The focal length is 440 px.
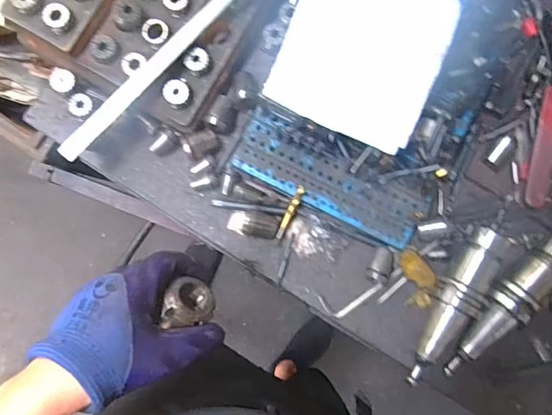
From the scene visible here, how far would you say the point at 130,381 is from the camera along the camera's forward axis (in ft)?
1.066

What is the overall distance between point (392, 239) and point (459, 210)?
3.83 inches

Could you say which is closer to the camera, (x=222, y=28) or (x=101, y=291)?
(x=101, y=291)

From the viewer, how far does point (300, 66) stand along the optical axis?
42.4 centimetres

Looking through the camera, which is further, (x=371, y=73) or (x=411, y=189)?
(x=411, y=189)

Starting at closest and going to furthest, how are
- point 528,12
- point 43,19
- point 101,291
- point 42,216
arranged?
point 101,291 → point 43,19 → point 528,12 → point 42,216

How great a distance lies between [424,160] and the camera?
0.499 meters

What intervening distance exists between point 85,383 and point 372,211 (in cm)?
34.7

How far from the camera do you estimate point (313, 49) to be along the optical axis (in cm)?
42.2

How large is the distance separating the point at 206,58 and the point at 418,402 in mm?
1124

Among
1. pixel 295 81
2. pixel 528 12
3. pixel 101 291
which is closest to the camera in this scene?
pixel 101 291

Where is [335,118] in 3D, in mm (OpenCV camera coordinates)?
(60, -90, 442)

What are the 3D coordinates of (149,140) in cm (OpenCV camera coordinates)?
(-15.2, -8.1, 53.9)

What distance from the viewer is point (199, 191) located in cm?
53.9

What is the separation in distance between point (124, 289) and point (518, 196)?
0.461 metres

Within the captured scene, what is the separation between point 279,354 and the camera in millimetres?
1267

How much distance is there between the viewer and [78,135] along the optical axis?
0.492m

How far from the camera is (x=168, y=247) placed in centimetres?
129.7

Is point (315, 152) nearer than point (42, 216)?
Yes

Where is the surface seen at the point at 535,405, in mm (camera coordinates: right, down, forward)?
(308, 235, 510)

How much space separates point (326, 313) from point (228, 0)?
1.256 ft

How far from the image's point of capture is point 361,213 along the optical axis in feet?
1.725

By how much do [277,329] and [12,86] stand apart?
0.878m
